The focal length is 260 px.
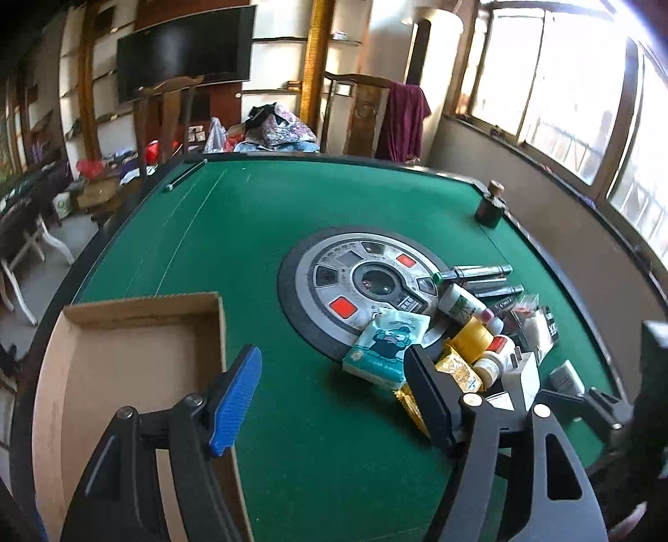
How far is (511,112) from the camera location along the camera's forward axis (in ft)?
3.535

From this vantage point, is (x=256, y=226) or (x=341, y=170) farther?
(x=341, y=170)

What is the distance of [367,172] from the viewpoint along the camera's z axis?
1.780ft

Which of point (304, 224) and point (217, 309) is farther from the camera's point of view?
point (304, 224)

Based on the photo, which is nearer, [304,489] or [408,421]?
[304,489]

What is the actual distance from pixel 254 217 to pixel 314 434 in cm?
30.6

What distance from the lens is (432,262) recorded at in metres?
0.340

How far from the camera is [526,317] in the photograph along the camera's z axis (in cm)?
22.5

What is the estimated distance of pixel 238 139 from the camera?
1598mm

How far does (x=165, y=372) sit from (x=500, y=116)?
2.012m

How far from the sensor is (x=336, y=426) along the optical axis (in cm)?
18.0

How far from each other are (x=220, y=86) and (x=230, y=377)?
2284 mm

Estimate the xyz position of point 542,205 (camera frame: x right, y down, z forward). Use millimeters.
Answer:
(1050, -376, 929)

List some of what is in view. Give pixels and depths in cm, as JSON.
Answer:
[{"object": "brown cardboard box", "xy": [142, 302], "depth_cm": 19.2}, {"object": "teal tissue pack", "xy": [386, 342], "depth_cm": 20.7}, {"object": "grey disc", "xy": [334, 271], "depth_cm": 30.1}]

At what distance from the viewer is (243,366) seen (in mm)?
93

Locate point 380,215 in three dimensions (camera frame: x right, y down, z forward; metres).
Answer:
(0.080, -0.107, 0.411)

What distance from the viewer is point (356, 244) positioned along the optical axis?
34.1 cm

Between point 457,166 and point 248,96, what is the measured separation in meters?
1.727
